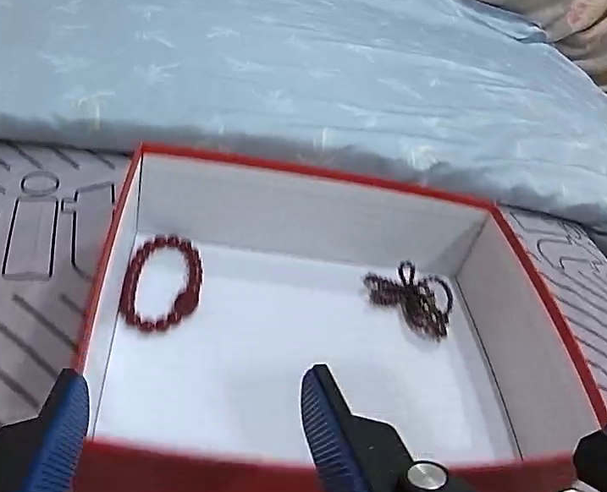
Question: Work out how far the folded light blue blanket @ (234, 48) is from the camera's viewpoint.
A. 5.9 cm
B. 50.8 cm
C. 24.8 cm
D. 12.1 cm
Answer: B

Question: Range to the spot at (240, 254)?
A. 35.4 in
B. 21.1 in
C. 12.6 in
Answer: C

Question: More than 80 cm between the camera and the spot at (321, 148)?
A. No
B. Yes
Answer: A

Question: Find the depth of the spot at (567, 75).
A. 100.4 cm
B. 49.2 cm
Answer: A

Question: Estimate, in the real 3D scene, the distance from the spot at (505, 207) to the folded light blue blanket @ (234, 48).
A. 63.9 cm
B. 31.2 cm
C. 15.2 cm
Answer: B

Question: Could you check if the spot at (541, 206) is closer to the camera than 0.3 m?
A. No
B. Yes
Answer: A

